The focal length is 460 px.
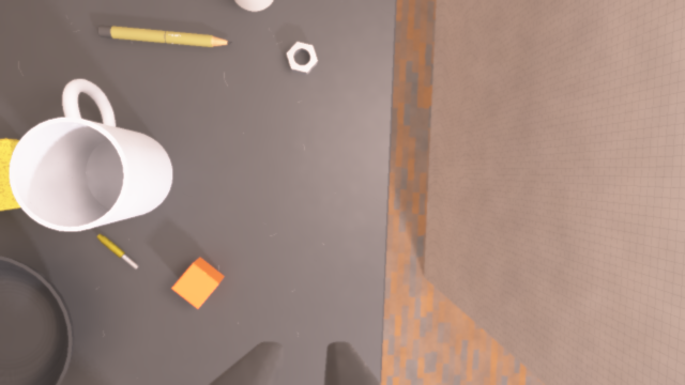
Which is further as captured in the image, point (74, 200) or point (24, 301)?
point (24, 301)

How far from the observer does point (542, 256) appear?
2.131 feet

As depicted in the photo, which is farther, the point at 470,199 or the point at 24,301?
the point at 470,199

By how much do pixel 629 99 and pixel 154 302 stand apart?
1.734 ft

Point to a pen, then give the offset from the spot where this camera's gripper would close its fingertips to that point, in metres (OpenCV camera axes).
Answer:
(160, 36), offset (-0.159, -0.191, 0.297)

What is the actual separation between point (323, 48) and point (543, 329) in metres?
0.49

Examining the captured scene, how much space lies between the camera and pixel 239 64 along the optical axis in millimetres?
445

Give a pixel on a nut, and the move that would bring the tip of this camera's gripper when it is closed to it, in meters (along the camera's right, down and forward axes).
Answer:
(302,48), offset (-0.028, -0.183, 0.306)

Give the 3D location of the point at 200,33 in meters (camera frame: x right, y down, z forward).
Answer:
(-0.136, -0.153, 0.440)

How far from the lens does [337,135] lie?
0.46 meters

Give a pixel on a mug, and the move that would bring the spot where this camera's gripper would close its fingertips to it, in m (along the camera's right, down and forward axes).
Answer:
(87, 168), offset (-0.230, -0.069, 0.303)

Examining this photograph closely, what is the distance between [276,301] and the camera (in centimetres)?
45.8

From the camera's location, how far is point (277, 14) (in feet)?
1.46

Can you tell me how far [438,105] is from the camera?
1185 mm

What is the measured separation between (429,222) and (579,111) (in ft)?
2.25

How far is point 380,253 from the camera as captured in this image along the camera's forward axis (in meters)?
0.47

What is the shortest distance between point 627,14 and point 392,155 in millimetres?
779

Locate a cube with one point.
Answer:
(198, 282)

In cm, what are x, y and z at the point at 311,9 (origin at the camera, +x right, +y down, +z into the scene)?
(-3.0, -17.9, 44.8)

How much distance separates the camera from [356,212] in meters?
0.46

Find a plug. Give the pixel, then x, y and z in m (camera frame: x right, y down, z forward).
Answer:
[116, 249], at (-0.215, 0.054, 0.437)

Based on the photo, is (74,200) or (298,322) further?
(298,322)
